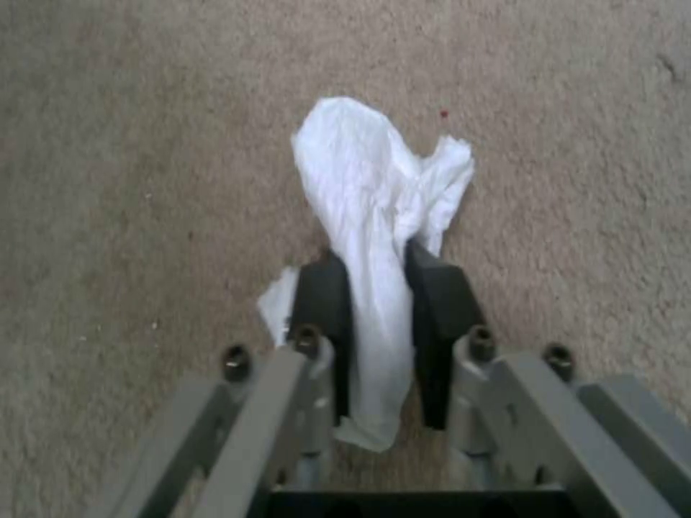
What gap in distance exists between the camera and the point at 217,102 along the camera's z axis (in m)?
0.152

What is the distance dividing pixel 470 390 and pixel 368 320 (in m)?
0.035

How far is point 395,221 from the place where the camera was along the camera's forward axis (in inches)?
4.69

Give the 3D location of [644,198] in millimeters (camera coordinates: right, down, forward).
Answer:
(123, -18, 143)

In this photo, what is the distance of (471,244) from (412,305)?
42 millimetres

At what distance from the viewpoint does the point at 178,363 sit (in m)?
0.124

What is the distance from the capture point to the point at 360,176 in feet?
0.393

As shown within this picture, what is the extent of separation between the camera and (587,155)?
14.9 centimetres

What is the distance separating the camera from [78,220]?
13.7cm

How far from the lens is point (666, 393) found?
0.396 feet

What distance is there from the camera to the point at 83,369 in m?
0.123

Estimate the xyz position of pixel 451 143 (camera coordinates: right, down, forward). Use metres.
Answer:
(0.039, -0.032, 0.129)

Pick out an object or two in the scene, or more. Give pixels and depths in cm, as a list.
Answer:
- crumpled white tissue (374, 195): 11.9 cm

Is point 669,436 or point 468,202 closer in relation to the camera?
point 669,436

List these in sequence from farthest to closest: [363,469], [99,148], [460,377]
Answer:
[99,148], [363,469], [460,377]

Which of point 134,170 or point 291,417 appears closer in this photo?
point 291,417

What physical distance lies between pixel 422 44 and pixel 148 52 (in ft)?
0.415

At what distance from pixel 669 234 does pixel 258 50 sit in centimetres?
18.3
